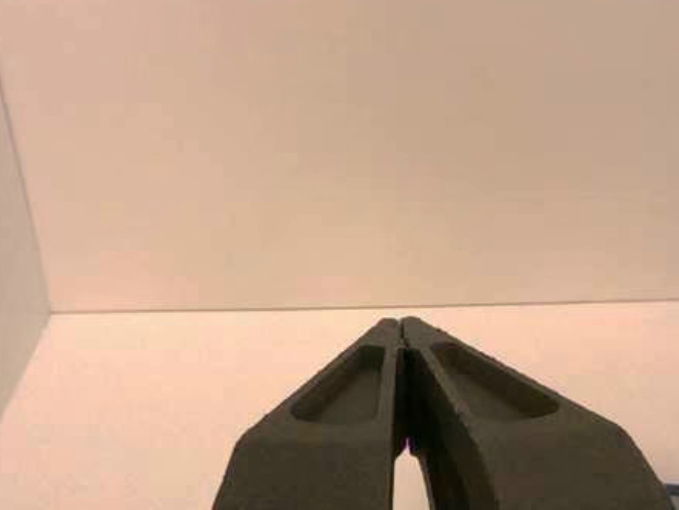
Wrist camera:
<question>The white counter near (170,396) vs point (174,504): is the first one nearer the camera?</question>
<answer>No.</answer>
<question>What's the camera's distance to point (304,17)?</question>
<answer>55.5 cm.</answer>
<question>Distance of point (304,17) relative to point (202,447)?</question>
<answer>37.0 cm.</answer>
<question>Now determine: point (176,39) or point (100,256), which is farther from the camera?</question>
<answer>Point (100,256).</answer>
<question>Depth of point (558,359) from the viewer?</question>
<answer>63.8 cm.</answer>
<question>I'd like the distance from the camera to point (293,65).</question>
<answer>57.9 cm.</answer>
